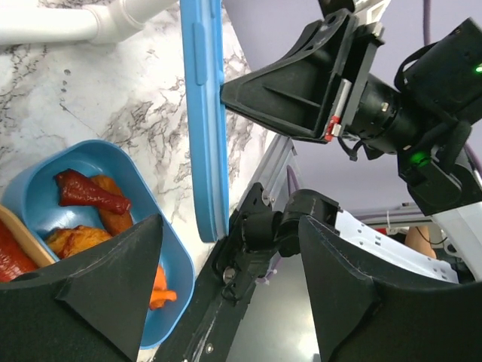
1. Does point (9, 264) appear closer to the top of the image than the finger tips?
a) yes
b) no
b
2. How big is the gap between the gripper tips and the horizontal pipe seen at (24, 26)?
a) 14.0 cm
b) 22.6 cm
b
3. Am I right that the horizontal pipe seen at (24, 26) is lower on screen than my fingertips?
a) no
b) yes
a
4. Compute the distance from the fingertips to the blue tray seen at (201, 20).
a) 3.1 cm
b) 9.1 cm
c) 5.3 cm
b
